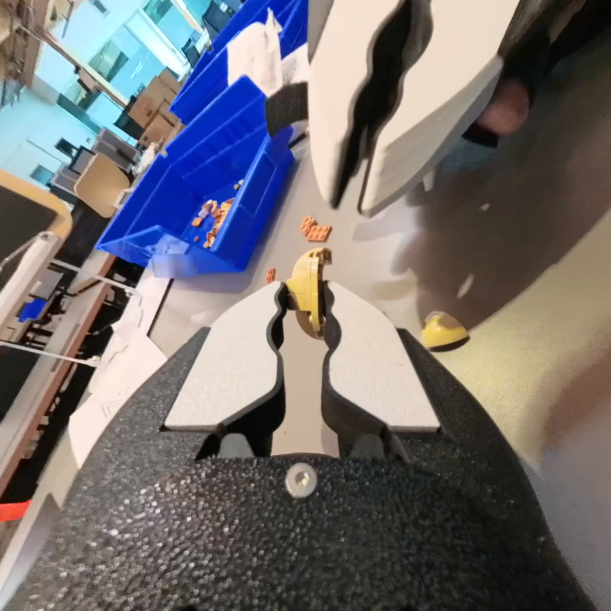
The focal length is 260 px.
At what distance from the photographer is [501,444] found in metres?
0.06

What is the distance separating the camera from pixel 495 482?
5.2 centimetres

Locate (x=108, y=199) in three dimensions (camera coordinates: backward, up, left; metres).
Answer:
(-1.628, 0.676, 1.250)

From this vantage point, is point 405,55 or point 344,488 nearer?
point 344,488

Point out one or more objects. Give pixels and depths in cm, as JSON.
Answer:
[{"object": "blue bin", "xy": [205, 205], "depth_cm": 47.5}, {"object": "orange lego plate", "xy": [316, 228], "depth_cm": 25.5}, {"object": "grey table", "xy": [496, 380], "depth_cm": 12.3}, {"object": "tan curved lego assembly", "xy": [309, 291], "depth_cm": 12.0}]

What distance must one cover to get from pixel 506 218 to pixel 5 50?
27.561 feet

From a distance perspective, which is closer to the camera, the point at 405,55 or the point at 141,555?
the point at 141,555

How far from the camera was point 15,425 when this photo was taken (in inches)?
50.63

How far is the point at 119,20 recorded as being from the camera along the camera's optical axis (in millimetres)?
4822

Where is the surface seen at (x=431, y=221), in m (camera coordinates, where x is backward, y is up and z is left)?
(-0.181, 0.059, -0.089)

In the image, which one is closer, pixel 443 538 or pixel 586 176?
pixel 443 538

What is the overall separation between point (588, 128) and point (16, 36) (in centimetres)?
838.2

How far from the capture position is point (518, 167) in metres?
0.16

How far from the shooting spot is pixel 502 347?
127 millimetres

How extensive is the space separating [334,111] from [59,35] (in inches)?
316.92

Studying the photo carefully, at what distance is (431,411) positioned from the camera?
0.07 m

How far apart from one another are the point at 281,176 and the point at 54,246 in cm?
39.0

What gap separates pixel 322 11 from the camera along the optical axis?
0.323ft
